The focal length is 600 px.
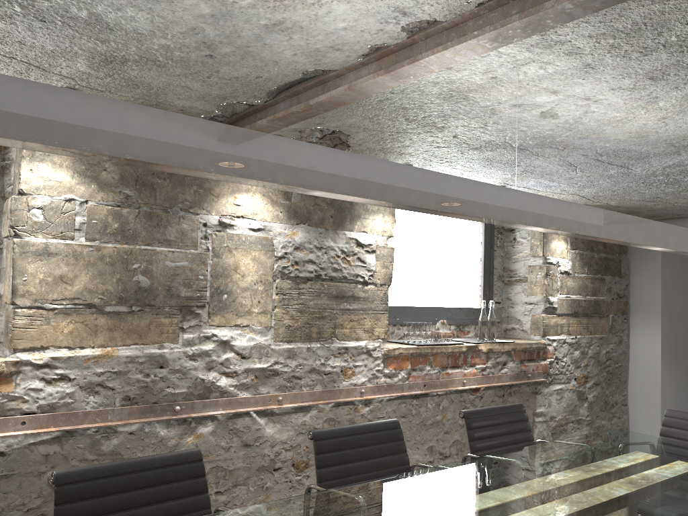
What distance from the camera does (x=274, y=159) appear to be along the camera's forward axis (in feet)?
4.52

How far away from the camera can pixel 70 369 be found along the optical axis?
2512 millimetres

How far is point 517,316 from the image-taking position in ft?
15.8

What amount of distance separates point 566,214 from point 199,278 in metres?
1.69

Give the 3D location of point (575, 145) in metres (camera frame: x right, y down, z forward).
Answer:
(1.14, -0.55, 2.93)

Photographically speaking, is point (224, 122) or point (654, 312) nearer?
point (224, 122)

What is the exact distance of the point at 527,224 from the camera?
198cm

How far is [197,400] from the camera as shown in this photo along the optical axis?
2.84 meters

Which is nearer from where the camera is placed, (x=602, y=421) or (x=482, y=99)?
(x=482, y=99)

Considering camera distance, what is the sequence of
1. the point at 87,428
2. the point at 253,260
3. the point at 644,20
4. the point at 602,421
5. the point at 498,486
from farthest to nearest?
1. the point at 602,421
2. the point at 253,260
3. the point at 87,428
4. the point at 498,486
5. the point at 644,20

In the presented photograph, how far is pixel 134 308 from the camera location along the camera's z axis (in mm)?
2687

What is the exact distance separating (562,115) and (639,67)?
53cm

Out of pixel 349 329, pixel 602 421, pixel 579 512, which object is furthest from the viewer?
pixel 602 421

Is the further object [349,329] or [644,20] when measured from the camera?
[349,329]

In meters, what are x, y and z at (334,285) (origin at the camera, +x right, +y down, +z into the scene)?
(-0.05, 0.15, 3.39)

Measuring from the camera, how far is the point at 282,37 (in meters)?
1.81

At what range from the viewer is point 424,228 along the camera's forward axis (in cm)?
441

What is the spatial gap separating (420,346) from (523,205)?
196 centimetres

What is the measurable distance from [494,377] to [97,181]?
292cm

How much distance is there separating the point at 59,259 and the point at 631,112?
2.43 metres

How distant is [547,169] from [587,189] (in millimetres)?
720

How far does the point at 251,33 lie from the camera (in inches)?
70.7

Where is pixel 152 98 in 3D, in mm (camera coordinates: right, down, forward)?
(-786, -654, 2441)
